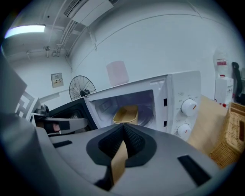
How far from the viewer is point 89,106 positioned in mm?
275

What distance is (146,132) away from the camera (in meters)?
0.068

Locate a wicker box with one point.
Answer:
(231, 137)

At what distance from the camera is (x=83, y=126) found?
125mm

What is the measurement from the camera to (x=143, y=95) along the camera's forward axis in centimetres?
43.4

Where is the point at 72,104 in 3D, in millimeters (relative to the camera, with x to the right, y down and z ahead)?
(-221, 31, 207)

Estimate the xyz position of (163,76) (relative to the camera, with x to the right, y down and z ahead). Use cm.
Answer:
(10.6, -5.4, 13.0)

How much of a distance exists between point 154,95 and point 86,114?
0.315 meters

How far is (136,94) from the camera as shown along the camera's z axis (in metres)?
0.453

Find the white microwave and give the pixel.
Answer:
(179,95)

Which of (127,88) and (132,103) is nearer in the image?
(127,88)

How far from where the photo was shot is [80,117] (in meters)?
0.237

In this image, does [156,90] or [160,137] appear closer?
[160,137]

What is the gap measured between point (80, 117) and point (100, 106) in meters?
0.148

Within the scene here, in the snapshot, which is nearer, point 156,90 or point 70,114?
point 156,90

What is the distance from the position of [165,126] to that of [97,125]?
0.333 meters

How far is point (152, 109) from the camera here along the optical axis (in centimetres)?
38.3

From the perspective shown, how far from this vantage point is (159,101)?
0.511 feet

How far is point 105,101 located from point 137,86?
1.057 feet

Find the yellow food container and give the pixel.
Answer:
(126, 114)
